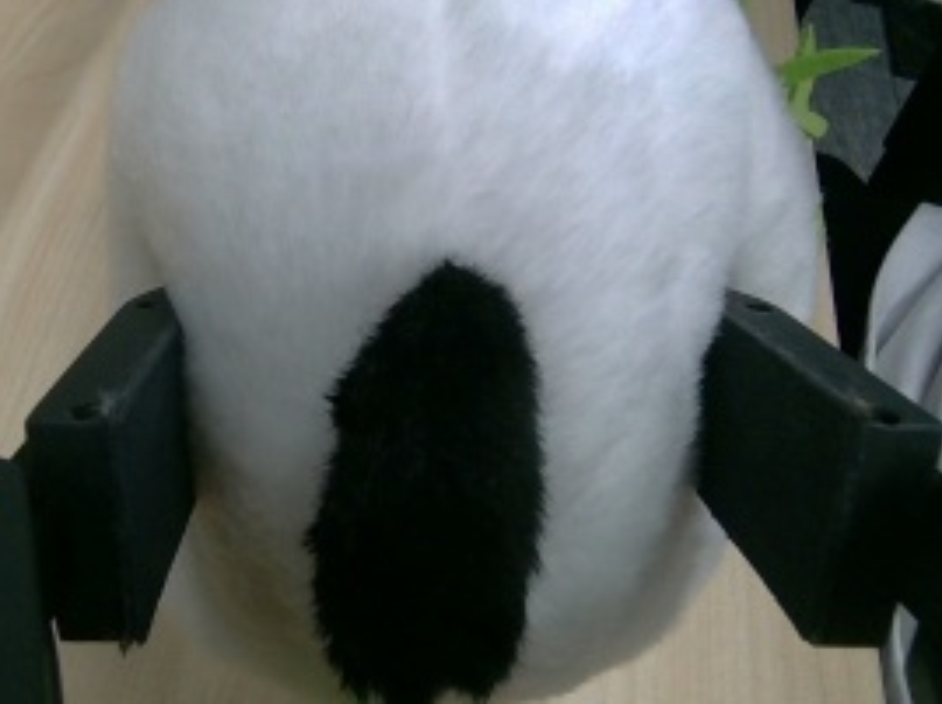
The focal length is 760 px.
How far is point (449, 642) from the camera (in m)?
0.070
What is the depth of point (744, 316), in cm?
8.3
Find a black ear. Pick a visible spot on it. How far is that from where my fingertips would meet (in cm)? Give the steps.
Where the fingertips would meet: at (439, 334), depth ~ 11.4 cm
Black ear: at (428, 495), depth ~ 6.9 cm
Forward = object depth - fingertip depth = 6.9 - 11.4 = -4.5 cm
Right of the fingertips ~ -0.5 cm
Down from the fingertips ~ 1.2 cm
Total distance = sqrt(forward**2 + right**2 + down**2) = sqrt((-4.5)**2 + (-0.5)**2 + 1.2**2) = 4.7 cm
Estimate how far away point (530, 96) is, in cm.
7.1
